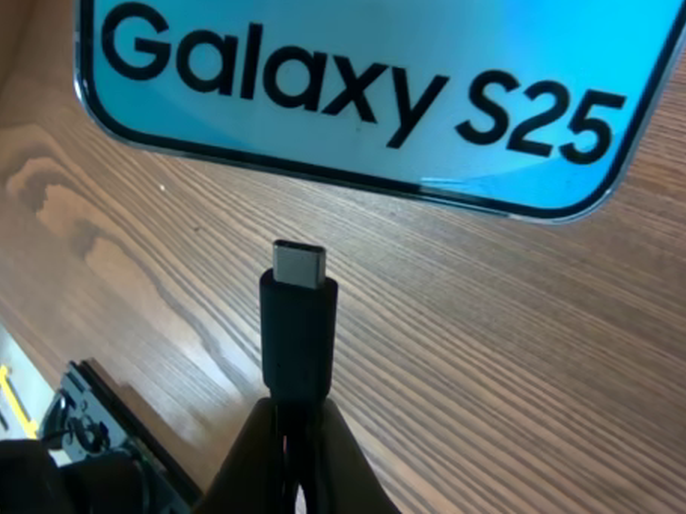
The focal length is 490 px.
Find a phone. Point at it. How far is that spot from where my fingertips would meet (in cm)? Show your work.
Where the fingertips would meet: pixel (295, 420), depth: about 9.5 cm
Phone: pixel (444, 86), depth: about 5.9 cm
Ahead = object depth - fingertip depth = 5.9 - 9.5 = -3.6 cm
Right of the fingertips: about 1.8 cm
Down from the fingertips: about -5.4 cm
Straight-line distance = sqrt(ahead^2 + right^2 + down^2) = sqrt((-3.6)^2 + 1.8^2 + (-5.4)^2) = 6.7 cm
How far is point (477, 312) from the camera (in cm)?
31.0
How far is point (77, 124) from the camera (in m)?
0.587
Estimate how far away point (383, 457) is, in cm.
32.9
